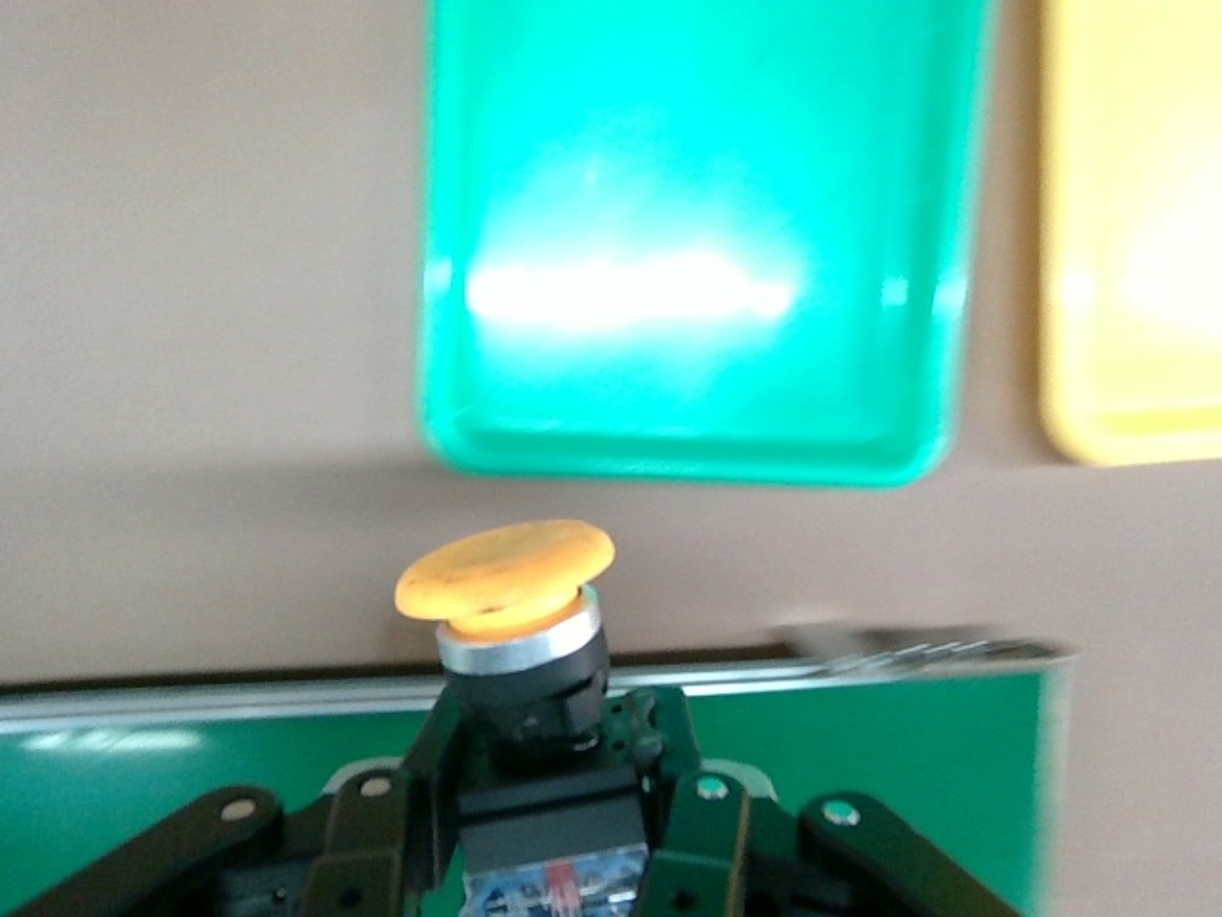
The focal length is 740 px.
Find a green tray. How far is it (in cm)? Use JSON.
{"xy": [688, 249], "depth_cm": 36.0}
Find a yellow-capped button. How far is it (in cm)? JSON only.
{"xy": [506, 572], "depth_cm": 13.5}
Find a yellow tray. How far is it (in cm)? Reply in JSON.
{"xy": [1137, 249], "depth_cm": 38.0}
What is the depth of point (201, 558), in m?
0.355
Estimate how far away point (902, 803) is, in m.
0.332
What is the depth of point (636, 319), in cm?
36.1
